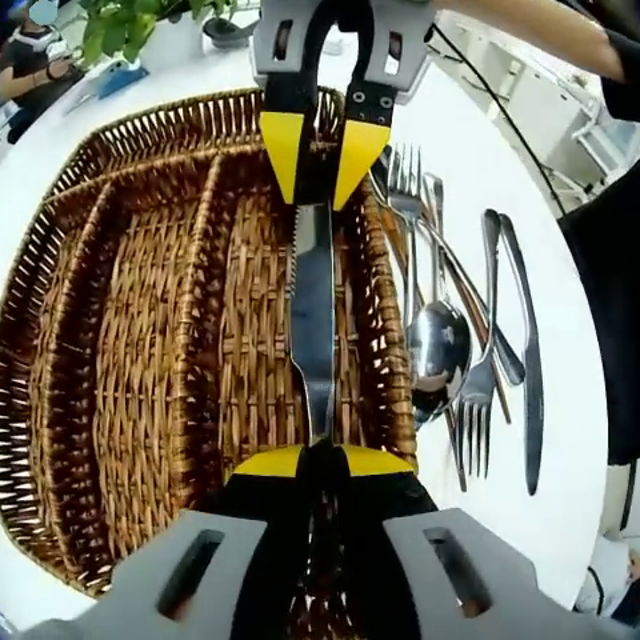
What's the grasp width for the knife near (x=314, y=303)?
roughly 1.9 cm
Along the viewing direction, how far away is the wicker tray near (x=139, y=372)?
roughly 13.5 cm
Please estimate how far the wicker tray near (x=139, y=372) lies from the knife near (x=314, y=303).
roughly 10.4 cm
I want to know how far the knife near (x=314, y=303) is from the camera.
roughly 12.7 cm
